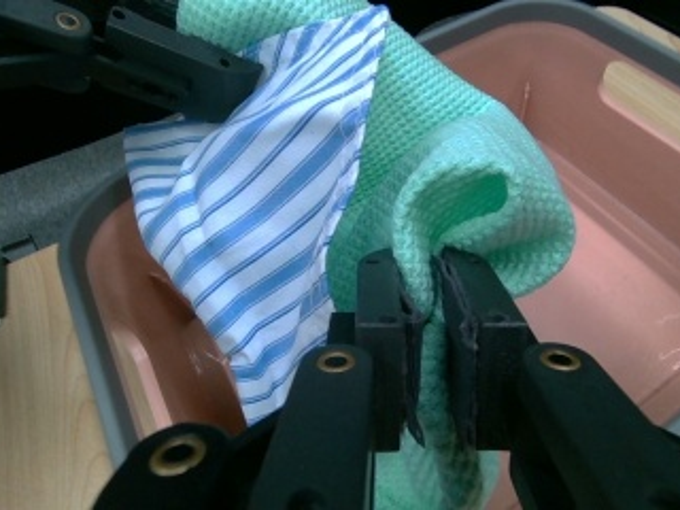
In camera coordinates, the spot at pixel (247, 171) has a depth of 12 cm.
Of the spot at pixel (132, 400) and the spot at pixel (287, 137), the more distant from the viewpoint is the spot at pixel (132, 400).
The camera is separated from the spot at pixel (202, 205) by 12 cm.
The camera sees the spot at pixel (139, 343) at a depth of 19 cm.
